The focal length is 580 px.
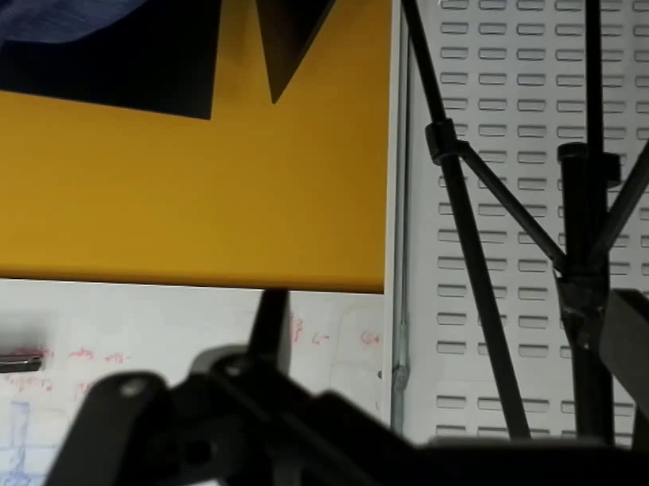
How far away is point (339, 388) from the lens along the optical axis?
123.9 cm

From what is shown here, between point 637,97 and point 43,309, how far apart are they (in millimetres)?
1297

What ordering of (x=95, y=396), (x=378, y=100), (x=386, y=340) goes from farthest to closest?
(x=378, y=100)
(x=386, y=340)
(x=95, y=396)

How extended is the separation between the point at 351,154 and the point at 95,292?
0.641 m

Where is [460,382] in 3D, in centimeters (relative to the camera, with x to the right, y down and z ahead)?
(24.4, 25.1, 103.7)

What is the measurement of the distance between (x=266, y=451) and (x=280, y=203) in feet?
3.874

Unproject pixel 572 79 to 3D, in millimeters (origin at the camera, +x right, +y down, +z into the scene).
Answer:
(459, -303, 1067)

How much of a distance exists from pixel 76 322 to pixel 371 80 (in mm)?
836

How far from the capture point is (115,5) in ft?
1.963

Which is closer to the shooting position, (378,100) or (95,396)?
(95,396)

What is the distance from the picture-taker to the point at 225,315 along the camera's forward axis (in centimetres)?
126.8

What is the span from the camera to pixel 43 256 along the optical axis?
1.312 meters

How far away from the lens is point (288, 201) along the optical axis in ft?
4.165

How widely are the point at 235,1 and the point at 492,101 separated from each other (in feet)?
1.997

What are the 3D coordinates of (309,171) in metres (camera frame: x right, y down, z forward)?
(-0.031, -0.155, 1.266)

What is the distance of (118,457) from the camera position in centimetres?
8.9

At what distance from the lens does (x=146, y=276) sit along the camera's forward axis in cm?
128.8

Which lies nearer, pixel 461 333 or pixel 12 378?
pixel 461 333

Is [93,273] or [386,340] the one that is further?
[93,273]

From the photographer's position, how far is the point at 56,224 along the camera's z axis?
131.7 cm

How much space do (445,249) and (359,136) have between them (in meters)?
0.341

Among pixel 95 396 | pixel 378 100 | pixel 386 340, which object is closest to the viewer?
pixel 95 396

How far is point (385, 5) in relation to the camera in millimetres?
1230
